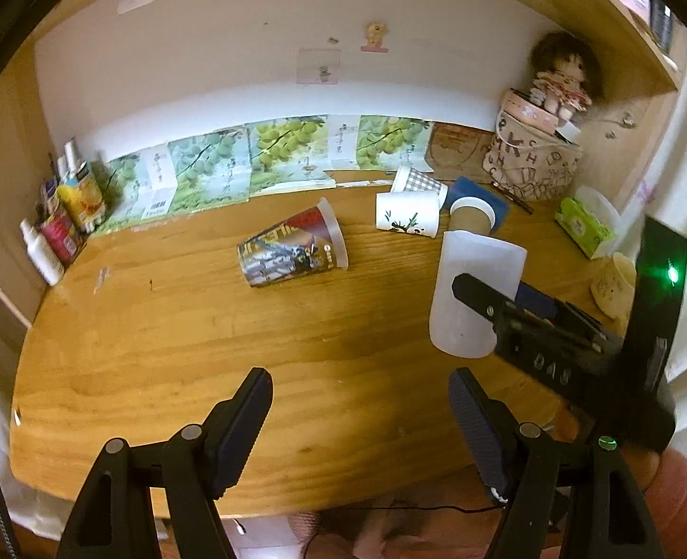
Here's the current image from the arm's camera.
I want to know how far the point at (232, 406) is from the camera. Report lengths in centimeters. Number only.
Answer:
8.3
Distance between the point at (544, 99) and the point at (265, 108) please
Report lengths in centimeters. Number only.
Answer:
55.2
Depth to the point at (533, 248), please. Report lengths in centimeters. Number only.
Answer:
43.1
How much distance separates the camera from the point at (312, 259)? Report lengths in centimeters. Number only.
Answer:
30.3
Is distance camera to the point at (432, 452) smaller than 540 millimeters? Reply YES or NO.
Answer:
YES.
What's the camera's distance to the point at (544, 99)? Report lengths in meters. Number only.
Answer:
0.412
